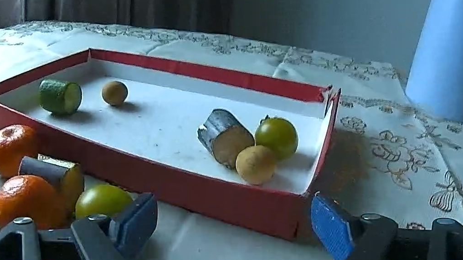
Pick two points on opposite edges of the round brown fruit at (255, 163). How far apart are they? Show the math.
Actual size ≈ 2.8 cm
Endpoints: (242, 150), (270, 178)
Size in the image = √((270 − 242)² + (178 − 150)²) = 40 px
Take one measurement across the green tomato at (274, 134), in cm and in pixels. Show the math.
Actual size ≈ 3.6 cm
Endpoints: (259, 123), (296, 149)
Size in the image = √((296 − 259)² + (149 − 123)²) = 45 px
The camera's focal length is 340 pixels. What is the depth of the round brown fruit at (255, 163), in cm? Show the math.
Distance = focal length × actual size ÷ size in the image = 340 × 2.8 ÷ 40 = 23.8 cm
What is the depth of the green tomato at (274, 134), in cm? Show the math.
Distance = focal length × actual size ÷ size in the image = 340 × 3.6 ÷ 45 = 27.2 cm
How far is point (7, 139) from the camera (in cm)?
21.1
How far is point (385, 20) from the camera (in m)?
1.078
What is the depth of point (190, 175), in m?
0.197
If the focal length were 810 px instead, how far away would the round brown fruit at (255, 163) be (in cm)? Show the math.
Distance = focal length × actual size ÷ size in the image = 810 × 2.8 ÷ 40 = 56.7 cm
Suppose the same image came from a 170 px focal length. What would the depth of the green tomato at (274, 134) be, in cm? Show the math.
Distance = focal length × actual size ÷ size in the image = 170 × 3.6 ÷ 45 = 13.6 cm
